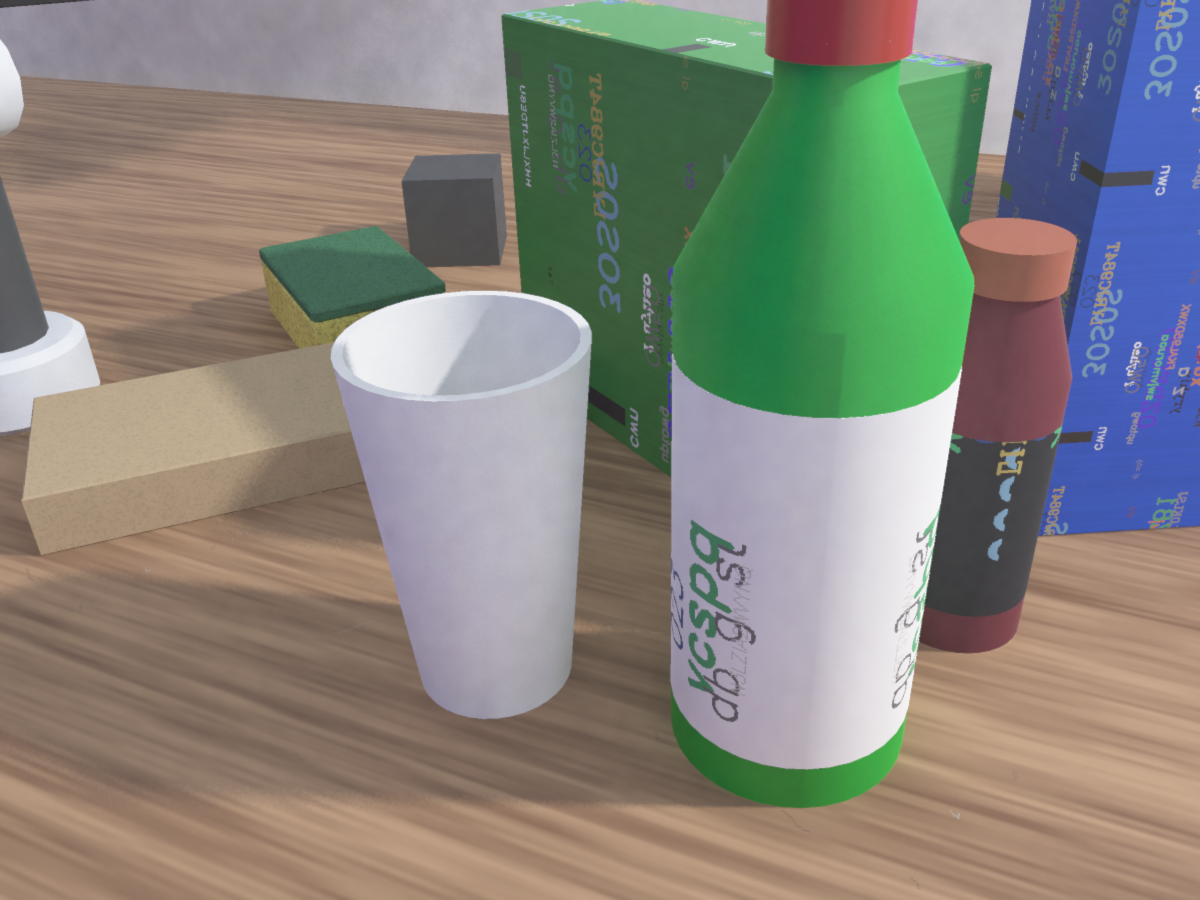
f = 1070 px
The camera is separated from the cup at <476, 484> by 26.9 cm.
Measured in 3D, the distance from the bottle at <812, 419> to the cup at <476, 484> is 8.8 cm.
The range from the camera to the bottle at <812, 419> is 22.8 cm.
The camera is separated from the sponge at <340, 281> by 53.1 cm.
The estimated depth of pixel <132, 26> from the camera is 116.6 cm.
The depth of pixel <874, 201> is 21.6 cm.
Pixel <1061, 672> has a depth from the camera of 33.1 cm.
